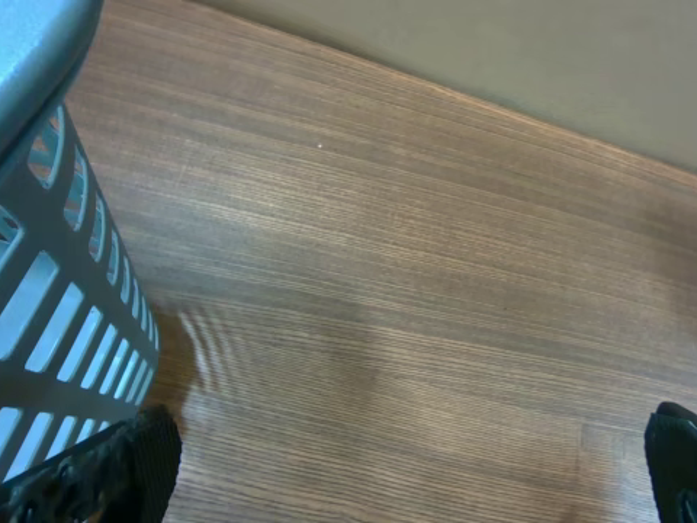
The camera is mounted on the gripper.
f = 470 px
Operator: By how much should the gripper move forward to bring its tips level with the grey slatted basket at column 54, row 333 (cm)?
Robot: 4.8 cm
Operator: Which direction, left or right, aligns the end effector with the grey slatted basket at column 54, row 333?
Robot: Left
